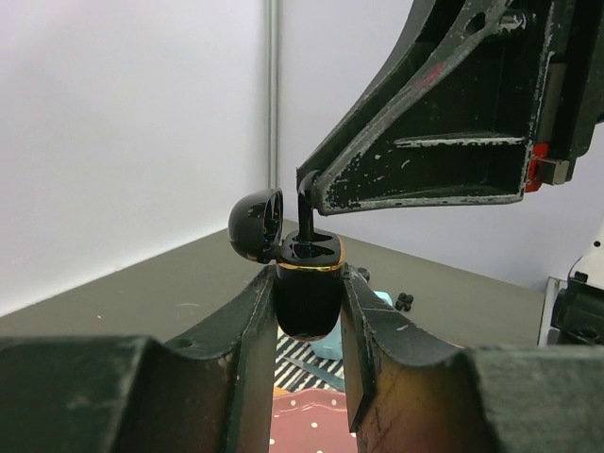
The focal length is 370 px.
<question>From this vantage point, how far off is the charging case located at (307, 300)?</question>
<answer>Somewhere near 11.8 centimeters.</answer>
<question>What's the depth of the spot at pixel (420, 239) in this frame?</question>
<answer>Maybe 88.4 centimeters.</answer>
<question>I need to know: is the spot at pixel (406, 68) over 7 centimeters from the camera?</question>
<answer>yes</answer>
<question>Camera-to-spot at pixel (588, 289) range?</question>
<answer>About 42.6 centimeters from the camera.</answer>
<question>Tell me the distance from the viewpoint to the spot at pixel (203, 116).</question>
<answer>Its depth is about 84.9 centimeters.</answer>
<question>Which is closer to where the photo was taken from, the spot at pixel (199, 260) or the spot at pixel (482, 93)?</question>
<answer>Going with the spot at pixel (482, 93).</answer>
